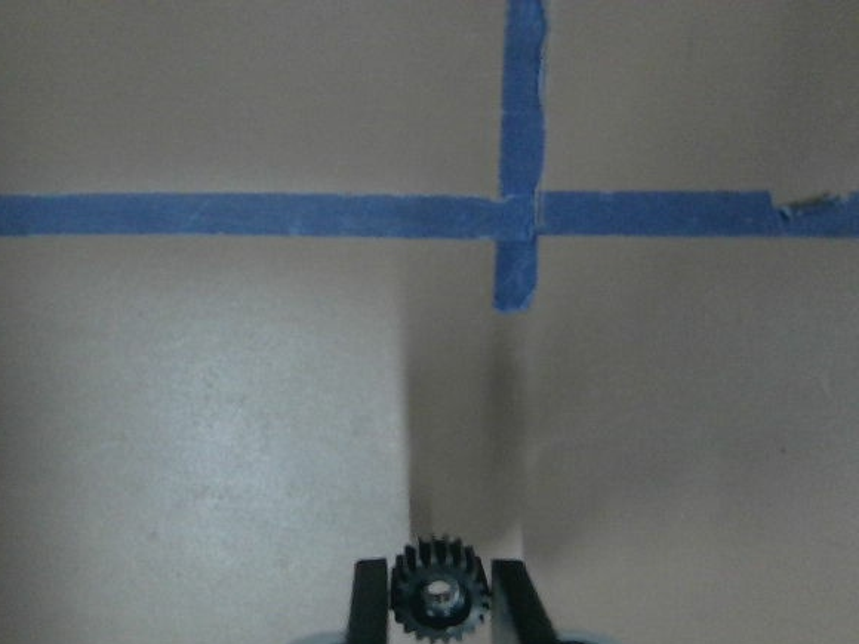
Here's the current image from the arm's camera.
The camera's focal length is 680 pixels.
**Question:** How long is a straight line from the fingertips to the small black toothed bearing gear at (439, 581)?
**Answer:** The separation between the fingertips and the small black toothed bearing gear at (439, 581) measures 1.3 centimeters.

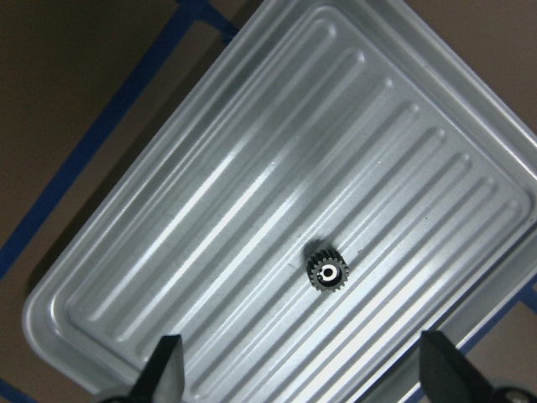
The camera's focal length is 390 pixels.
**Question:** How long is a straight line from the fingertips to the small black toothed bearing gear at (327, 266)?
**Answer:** The separation between the fingertips and the small black toothed bearing gear at (327, 266) measures 5.7 centimeters.

